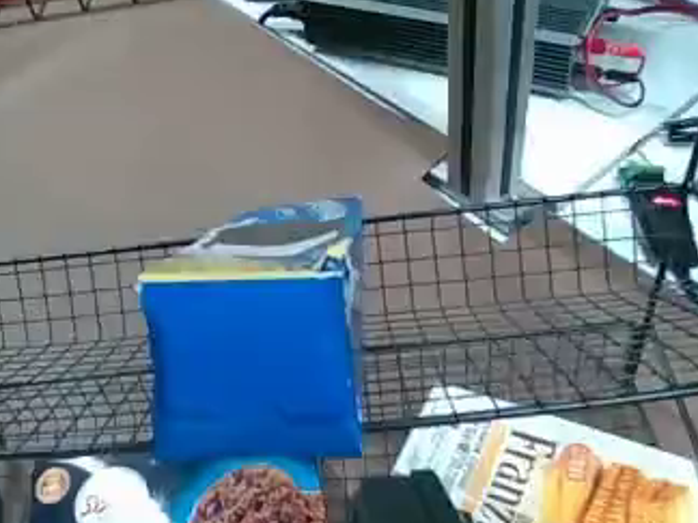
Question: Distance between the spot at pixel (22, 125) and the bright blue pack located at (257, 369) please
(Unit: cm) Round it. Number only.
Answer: 60

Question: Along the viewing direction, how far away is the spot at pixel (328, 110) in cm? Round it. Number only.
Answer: 72

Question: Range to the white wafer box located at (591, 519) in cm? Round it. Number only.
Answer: 42

